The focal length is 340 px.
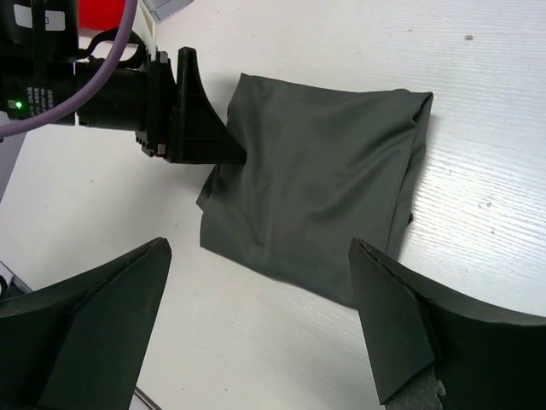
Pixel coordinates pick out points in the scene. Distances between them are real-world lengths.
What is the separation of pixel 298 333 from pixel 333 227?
110 mm

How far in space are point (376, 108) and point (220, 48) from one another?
0.24 metres

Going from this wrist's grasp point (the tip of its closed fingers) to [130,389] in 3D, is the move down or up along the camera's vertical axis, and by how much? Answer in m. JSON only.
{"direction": "down", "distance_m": 0.044}

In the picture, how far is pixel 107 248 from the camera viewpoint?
1.577 feet

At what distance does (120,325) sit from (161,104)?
0.24 meters

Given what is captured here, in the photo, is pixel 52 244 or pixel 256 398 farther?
pixel 52 244

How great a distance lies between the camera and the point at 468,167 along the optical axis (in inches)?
11.31

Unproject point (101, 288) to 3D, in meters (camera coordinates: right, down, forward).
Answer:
(-0.047, 0.021, 0.091)

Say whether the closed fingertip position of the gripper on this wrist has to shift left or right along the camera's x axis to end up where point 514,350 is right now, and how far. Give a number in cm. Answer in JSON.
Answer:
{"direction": "right", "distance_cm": 4.3}

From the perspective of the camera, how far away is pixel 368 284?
0.12 m

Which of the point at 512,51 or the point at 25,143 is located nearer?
the point at 512,51

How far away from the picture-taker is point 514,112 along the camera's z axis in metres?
0.28

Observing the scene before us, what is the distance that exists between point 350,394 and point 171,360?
0.704 ft

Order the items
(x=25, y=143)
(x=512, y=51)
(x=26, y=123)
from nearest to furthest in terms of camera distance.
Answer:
1. (x=26, y=123)
2. (x=512, y=51)
3. (x=25, y=143)

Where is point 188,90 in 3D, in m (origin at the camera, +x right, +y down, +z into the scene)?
(-0.076, -0.106, 0.295)

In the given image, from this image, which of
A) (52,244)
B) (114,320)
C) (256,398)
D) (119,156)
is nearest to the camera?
(114,320)

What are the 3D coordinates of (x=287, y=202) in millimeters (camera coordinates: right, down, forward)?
(16, -9, 359)

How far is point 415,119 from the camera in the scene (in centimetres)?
30.9

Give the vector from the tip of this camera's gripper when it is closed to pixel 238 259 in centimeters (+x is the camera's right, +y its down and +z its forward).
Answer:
(-3.3, 3.8, 22.5)

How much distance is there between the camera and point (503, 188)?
273 millimetres

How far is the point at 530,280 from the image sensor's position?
0.25 m

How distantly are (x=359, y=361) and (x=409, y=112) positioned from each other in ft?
0.77

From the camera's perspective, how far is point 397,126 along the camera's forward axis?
1.032 ft

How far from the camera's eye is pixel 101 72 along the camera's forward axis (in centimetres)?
23.5

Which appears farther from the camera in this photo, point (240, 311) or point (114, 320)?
point (240, 311)

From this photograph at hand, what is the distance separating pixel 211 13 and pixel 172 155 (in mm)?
284

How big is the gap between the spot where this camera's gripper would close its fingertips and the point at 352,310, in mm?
196
